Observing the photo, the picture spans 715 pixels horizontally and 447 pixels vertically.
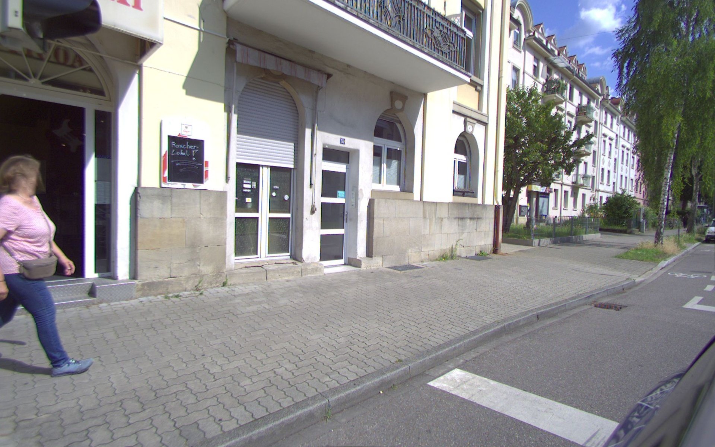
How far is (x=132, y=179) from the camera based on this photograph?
5.03m

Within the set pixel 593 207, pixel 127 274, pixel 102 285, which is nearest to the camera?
pixel 102 285

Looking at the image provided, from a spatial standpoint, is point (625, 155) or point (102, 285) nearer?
point (102, 285)

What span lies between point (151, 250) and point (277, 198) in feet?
8.80

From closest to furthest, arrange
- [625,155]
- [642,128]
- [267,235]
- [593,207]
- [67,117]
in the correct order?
[267,235] → [67,117] → [642,128] → [593,207] → [625,155]

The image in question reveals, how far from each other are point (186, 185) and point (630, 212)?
35.7 meters

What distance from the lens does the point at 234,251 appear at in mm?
6070

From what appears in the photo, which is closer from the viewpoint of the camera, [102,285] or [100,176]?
[102,285]

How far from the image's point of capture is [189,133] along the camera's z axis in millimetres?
5398

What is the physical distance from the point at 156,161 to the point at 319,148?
2965 millimetres

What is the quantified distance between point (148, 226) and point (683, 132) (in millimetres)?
19707

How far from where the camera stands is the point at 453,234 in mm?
10299

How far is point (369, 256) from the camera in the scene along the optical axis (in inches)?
322

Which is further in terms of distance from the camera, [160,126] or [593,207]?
[593,207]

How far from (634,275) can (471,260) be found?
159 inches

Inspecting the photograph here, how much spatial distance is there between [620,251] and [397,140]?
1022cm

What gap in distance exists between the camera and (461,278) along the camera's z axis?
750 centimetres

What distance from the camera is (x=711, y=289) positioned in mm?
7806

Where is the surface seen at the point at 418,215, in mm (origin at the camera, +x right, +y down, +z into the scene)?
(1637, -99, 9164)

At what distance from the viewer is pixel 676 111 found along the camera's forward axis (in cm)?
1367

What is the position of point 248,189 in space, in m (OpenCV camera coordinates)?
(-1.83, -0.50, 6.48)

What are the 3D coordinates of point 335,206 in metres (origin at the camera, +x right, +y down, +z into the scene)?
(-0.41, -0.29, 8.68)

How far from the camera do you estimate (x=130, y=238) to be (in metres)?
5.06
